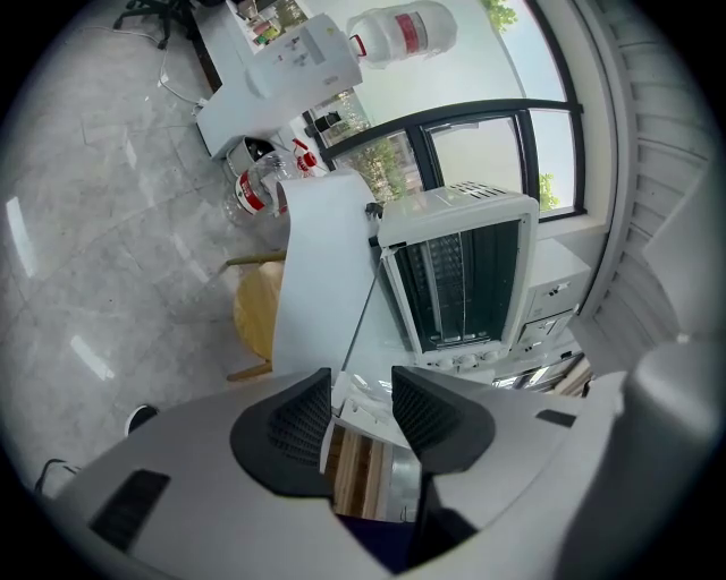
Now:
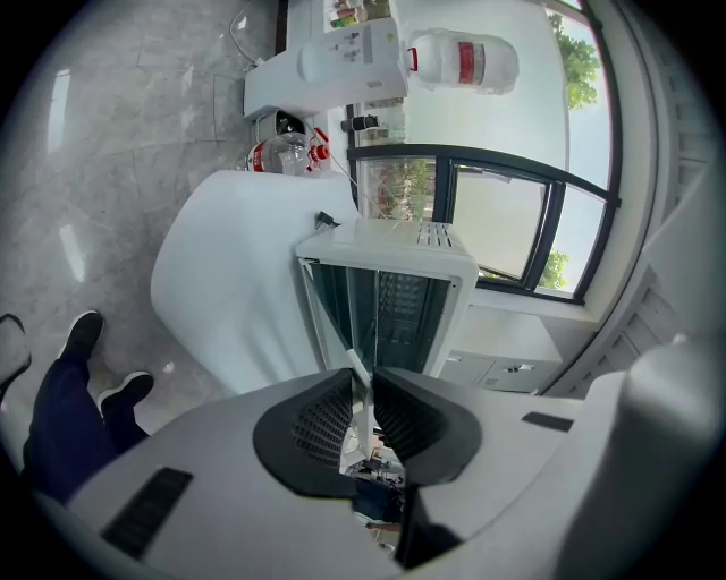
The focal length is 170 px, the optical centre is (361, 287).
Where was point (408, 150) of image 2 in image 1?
[376, 132]
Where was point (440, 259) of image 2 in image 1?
[508, 204]
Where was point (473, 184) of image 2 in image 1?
[448, 140]
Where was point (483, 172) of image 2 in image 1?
[452, 126]
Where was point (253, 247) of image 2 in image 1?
[347, 249]
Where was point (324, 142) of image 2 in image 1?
[306, 150]
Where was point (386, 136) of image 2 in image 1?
[348, 128]
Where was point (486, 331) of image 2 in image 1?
hidden
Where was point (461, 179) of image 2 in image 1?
[436, 140]
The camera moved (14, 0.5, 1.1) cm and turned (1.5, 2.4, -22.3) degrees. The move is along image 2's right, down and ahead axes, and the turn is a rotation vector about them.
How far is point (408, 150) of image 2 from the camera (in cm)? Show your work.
Match in image 1: (376, 132)
Lens distortion: too large to triangulate
Depth by eye ~ 92.8 cm
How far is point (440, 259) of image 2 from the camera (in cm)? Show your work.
Match in image 1: (508, 204)
Lens distortion: too large to triangulate
Depth by eye ~ 18.9 cm
